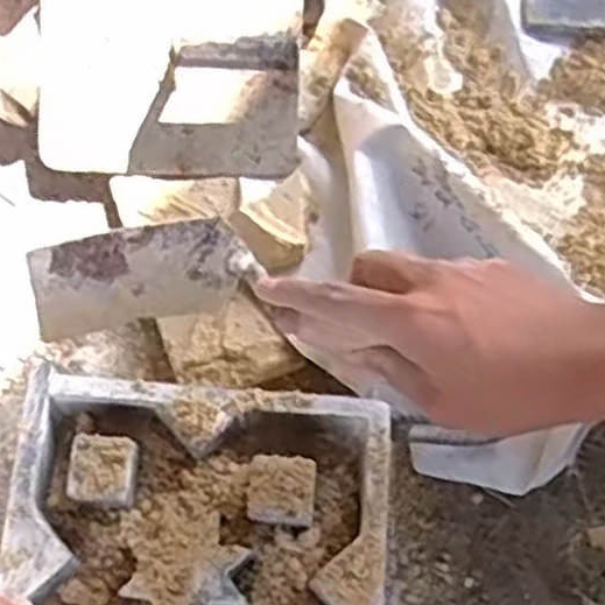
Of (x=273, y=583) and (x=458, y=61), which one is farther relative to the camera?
(x=458, y=61)

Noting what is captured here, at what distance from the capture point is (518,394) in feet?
1.422

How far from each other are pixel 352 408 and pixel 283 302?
124 mm

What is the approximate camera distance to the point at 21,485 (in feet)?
1.790

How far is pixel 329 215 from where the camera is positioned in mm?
744

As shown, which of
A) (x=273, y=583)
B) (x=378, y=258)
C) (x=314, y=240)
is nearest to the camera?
(x=378, y=258)

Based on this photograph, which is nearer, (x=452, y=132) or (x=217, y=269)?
(x=217, y=269)

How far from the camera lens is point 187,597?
0.525 metres

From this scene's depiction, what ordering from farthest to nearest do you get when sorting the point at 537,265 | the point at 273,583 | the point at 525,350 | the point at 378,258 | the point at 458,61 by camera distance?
the point at 458,61 → the point at 537,265 → the point at 273,583 → the point at 378,258 → the point at 525,350

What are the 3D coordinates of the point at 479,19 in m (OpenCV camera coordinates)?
(0.150, -0.242, 0.846)

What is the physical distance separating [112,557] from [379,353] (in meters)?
0.229

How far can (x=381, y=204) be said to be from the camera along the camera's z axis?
0.713 m

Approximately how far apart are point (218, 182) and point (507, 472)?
318 mm

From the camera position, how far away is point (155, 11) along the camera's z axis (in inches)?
29.66

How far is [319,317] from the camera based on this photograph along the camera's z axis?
47.1cm

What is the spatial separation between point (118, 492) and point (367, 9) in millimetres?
502

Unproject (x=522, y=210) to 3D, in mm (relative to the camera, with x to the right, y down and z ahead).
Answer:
(178, -74, 792)

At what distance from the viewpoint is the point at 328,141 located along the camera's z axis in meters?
0.797

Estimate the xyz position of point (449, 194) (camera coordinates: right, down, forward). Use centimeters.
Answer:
(10.4, -7.7, 69.4)

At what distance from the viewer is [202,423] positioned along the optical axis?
1.853 feet

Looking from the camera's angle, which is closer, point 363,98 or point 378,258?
point 378,258

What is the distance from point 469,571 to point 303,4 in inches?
18.19

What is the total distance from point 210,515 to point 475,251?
0.940ft
